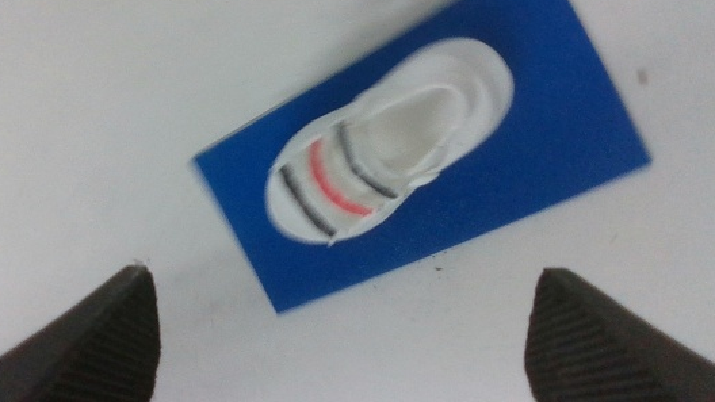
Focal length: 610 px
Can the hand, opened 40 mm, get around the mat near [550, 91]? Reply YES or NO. NO
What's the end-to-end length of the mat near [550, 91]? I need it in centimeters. 19 cm
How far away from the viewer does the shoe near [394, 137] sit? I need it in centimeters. 25 cm
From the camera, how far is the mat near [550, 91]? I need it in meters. 0.25 m
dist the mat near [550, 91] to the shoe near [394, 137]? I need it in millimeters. 69 mm
